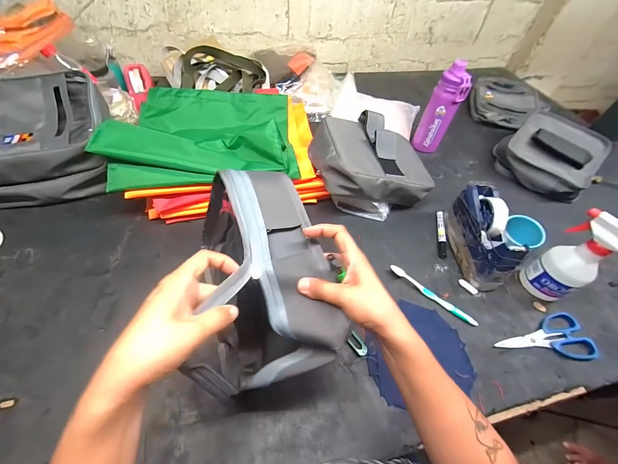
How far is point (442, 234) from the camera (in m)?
0.605
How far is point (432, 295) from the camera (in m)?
0.506
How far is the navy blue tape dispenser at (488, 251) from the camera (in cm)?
55.0
